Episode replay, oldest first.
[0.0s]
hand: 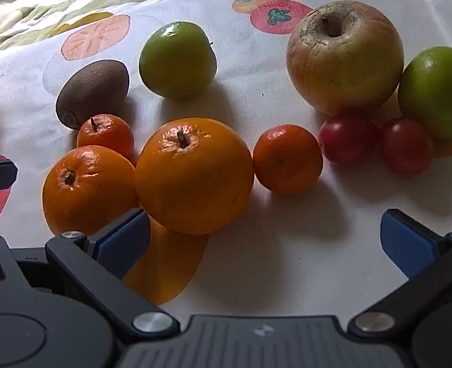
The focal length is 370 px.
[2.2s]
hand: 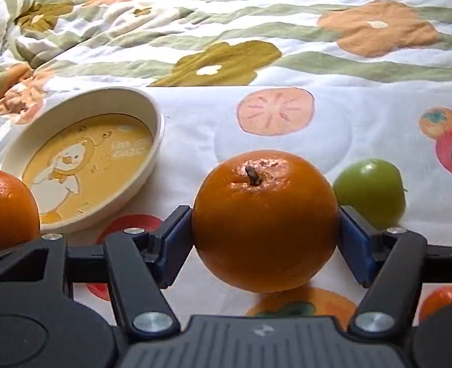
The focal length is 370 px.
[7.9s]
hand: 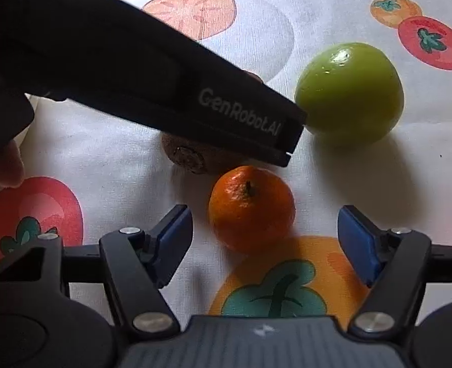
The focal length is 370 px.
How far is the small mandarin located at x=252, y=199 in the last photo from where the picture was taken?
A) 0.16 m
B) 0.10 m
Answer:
A) 0.16 m
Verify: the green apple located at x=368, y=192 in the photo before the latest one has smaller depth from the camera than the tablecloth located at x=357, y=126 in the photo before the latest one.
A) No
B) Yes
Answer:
B) Yes
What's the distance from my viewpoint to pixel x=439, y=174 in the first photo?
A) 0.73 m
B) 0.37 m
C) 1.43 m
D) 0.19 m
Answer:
D) 0.19 m
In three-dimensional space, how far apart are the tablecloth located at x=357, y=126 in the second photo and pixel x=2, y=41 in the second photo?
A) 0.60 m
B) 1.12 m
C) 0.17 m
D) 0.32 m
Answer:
B) 1.12 m
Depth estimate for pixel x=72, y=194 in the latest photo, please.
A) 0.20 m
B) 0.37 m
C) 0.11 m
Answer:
A) 0.20 m
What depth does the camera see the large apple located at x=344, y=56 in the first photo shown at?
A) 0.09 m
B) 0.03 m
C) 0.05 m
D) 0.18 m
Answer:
D) 0.18 m
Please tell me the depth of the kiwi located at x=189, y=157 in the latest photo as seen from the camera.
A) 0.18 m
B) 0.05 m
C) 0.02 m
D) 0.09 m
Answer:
A) 0.18 m
